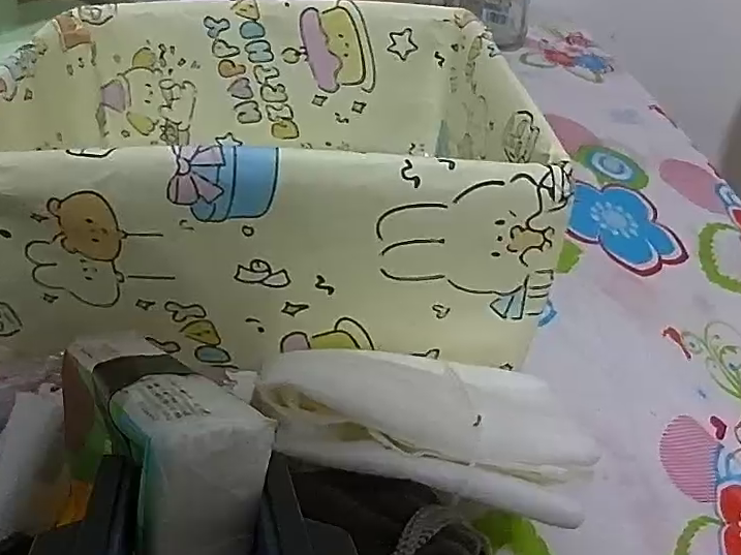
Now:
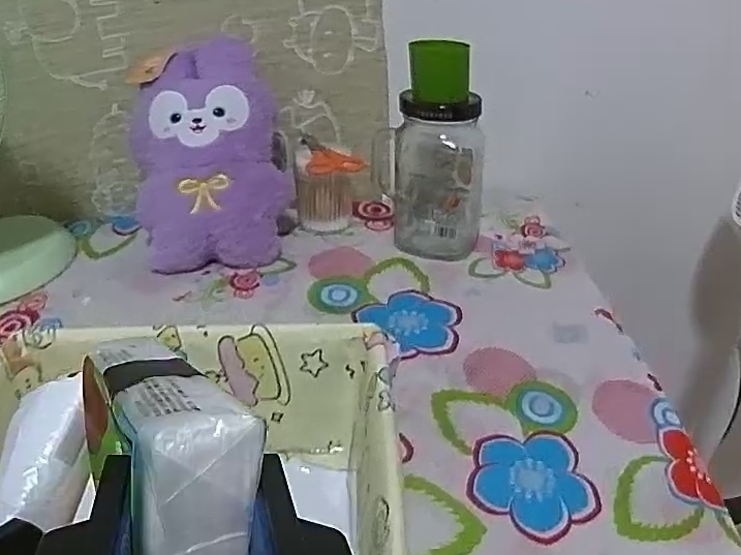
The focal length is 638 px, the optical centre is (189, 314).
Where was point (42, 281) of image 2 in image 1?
hidden
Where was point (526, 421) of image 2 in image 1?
[599, 173]
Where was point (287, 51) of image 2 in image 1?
out of view
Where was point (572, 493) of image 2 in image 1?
[656, 238]
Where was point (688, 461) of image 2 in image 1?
out of view
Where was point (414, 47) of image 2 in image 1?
out of view
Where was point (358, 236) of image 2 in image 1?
hidden
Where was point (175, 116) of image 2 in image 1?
out of view
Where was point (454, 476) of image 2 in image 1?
hidden
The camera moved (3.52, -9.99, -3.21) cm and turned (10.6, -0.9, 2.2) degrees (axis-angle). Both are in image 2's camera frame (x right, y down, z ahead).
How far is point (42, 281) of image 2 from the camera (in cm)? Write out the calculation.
In image 1: hidden, so can't triangulate
Depth ~ 58.9 cm
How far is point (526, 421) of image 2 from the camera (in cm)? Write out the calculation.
In image 1: (599, 173)
Lens distortion: too large to triangulate
Depth ~ 35.1 cm
